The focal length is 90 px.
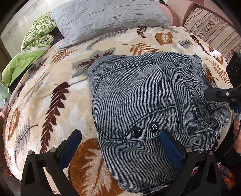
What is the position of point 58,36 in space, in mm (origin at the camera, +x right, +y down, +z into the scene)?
(-392, -424, 371)

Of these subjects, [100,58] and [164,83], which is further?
[100,58]

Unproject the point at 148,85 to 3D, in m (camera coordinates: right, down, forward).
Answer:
(0.037, -0.024, 0.117)

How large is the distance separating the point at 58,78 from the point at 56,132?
17.0cm

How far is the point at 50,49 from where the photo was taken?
350mm

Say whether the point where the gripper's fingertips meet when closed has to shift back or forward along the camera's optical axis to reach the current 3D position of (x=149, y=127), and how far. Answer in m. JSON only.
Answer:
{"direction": "back", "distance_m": 0.026}

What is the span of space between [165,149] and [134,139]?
4.0 cm

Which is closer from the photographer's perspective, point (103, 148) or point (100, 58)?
point (103, 148)

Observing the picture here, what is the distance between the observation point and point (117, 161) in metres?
0.094

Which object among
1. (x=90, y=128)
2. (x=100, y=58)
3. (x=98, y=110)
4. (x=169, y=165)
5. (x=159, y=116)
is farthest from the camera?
(x=100, y=58)

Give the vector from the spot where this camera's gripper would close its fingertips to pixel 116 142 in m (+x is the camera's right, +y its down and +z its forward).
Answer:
(-0.005, 0.014, -0.020)

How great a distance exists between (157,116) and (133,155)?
0.180 ft

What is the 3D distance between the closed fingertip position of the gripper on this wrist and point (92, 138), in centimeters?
5.2

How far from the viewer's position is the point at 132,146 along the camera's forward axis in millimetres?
104

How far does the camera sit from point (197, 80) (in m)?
0.126

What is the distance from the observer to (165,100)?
0.107m

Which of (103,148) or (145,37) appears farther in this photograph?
(145,37)

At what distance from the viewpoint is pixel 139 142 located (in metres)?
0.104

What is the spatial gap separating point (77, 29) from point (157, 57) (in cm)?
38.7

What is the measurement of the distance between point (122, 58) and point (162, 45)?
23.1 centimetres

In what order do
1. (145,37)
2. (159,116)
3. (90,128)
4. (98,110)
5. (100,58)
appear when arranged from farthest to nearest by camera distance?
(145,37) → (100,58) → (90,128) → (98,110) → (159,116)

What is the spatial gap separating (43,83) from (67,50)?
20.3 centimetres

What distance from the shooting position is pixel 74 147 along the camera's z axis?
0.271 feet

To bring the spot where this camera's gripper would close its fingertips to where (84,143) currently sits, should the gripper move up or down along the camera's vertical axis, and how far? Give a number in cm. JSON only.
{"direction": "down", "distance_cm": 3.1}

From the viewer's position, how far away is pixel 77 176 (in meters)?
0.109

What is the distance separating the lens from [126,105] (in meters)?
0.115

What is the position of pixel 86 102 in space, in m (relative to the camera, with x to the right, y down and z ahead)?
(-0.068, -0.003, 0.176)
